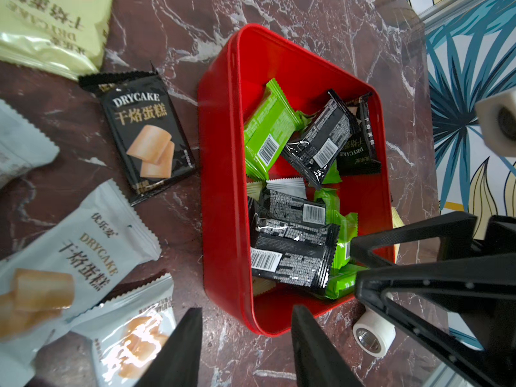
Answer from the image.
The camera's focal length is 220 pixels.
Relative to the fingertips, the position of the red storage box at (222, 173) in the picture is higher.
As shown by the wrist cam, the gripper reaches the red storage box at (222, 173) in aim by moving up.
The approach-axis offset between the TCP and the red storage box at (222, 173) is 7 cm.
